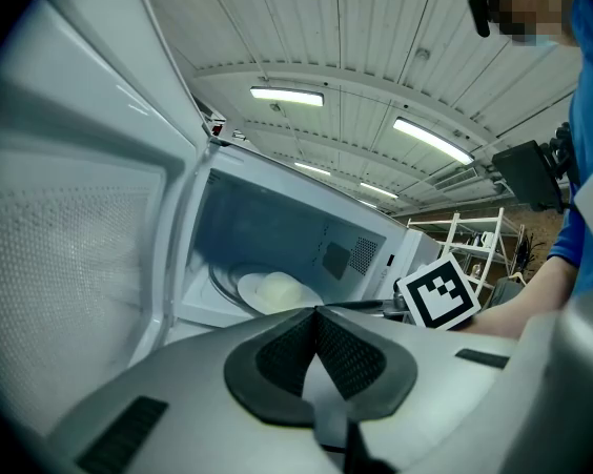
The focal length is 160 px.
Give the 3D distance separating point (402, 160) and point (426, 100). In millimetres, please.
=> around 1857 mm
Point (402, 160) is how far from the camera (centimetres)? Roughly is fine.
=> around 281 cm
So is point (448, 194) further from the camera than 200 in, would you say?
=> nope
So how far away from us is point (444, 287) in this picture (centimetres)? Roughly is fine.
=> around 11 cm
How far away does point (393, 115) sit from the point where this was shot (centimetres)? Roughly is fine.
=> around 176 cm
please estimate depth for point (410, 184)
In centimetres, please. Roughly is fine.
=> around 342 cm
